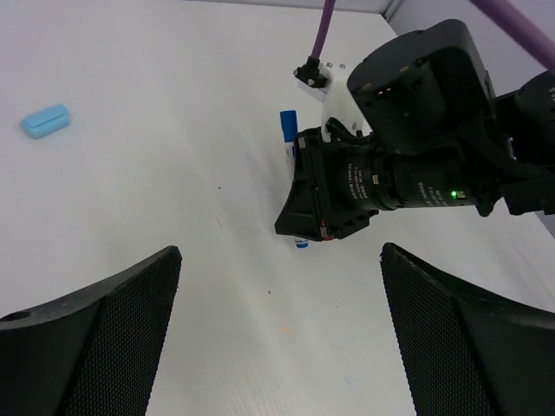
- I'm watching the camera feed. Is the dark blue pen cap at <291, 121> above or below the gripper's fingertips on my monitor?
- above
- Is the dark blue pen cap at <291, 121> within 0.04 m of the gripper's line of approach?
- no
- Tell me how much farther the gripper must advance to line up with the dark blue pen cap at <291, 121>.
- 21.7 cm
